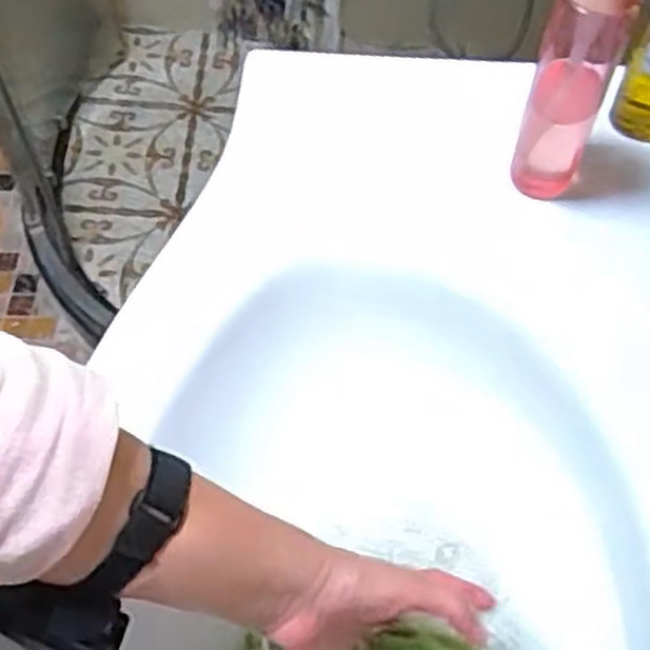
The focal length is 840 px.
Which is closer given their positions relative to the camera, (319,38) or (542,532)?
(542,532)

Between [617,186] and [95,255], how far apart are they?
1224mm

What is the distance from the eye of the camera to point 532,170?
25.07 inches

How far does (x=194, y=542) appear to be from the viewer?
0.42 meters

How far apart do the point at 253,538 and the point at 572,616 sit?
9.77 inches

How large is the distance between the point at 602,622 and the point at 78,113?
1674 millimetres

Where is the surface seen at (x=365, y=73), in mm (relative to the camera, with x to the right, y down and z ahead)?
(35, -217, 713)

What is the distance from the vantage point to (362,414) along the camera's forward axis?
2.042 ft

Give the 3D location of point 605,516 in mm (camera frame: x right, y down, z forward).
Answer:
(194, 132, 582)

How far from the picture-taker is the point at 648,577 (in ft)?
1.84

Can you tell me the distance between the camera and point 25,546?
1.195 ft

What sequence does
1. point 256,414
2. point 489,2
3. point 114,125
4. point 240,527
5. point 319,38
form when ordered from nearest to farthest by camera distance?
point 240,527 → point 256,414 → point 319,38 → point 489,2 → point 114,125

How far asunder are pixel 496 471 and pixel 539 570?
0.07 meters

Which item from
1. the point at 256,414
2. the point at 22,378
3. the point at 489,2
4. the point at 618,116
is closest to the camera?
the point at 22,378

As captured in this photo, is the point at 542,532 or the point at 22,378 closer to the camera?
the point at 22,378

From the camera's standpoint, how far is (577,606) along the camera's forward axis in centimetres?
56.7

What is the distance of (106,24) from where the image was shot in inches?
80.22

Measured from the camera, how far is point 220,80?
1.99 m

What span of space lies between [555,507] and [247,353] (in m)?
0.24

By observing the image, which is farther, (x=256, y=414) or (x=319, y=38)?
(x=319, y=38)

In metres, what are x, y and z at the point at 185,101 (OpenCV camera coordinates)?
(-0.322, -0.521, 1.954)

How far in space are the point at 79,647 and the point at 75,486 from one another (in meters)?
0.10

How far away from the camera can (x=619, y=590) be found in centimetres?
56.4
